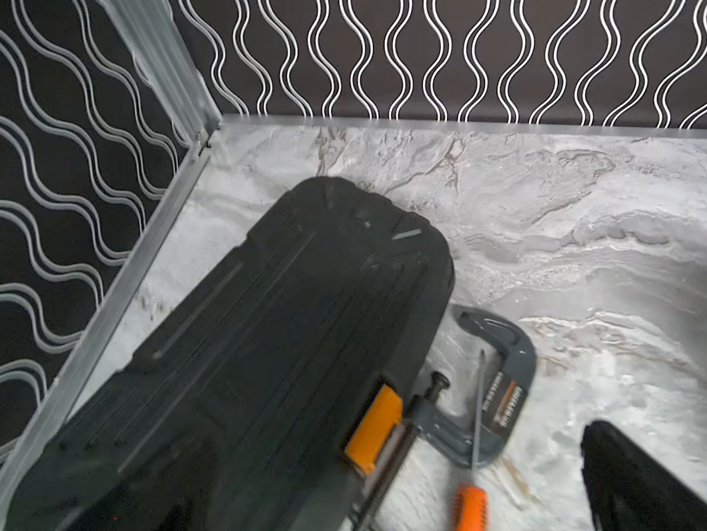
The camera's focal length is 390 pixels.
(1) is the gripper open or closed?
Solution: it's open
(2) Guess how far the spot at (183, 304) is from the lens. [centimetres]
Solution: about 25.3 centimeters
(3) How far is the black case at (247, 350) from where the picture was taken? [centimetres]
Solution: about 23.1 centimeters
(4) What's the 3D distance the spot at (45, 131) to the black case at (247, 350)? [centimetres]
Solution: about 26.1 centimeters
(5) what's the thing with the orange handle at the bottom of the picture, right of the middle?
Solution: looks like a screwdriver
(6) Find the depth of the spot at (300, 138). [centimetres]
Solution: about 42.8 centimeters
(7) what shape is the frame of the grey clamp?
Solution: it's curved like a letter c.
